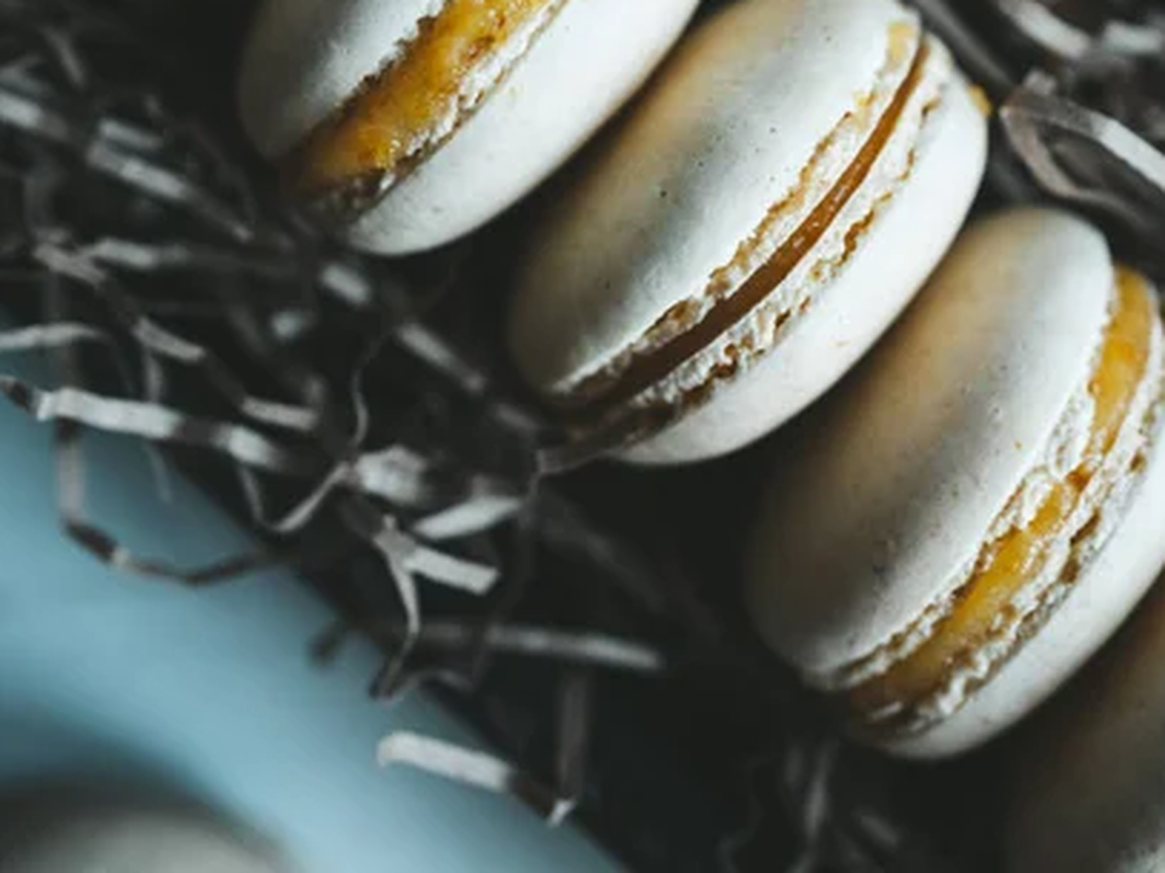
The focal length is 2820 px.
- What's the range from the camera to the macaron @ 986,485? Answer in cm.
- Roughly 22 cm.
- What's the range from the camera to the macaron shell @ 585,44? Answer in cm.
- Roughly 22 cm.
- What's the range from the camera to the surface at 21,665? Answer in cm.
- Roughly 26 cm.
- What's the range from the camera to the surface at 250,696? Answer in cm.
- Roughly 26 cm.
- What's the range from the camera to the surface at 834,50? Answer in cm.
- Roughly 23 cm.
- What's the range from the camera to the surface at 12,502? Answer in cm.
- Roughly 26 cm.
